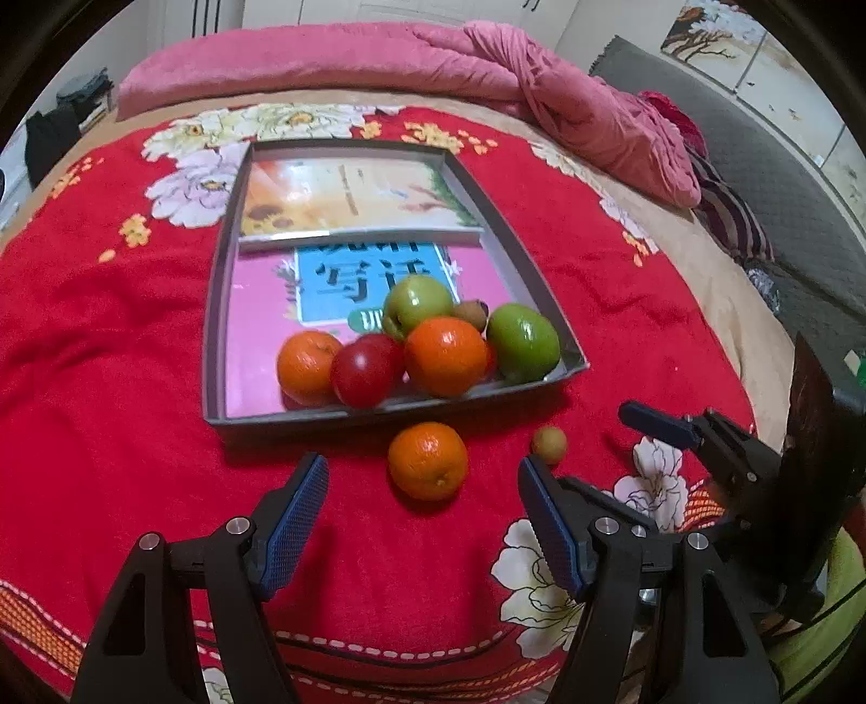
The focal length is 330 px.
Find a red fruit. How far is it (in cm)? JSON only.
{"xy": [362, 372], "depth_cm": 14.2}
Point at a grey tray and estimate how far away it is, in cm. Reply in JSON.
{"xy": [521, 277], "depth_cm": 25.7}
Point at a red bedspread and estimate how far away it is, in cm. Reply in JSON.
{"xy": [401, 602], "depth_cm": 14.0}
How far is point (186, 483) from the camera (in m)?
0.132
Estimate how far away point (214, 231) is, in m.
0.213
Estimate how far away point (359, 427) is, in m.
0.176
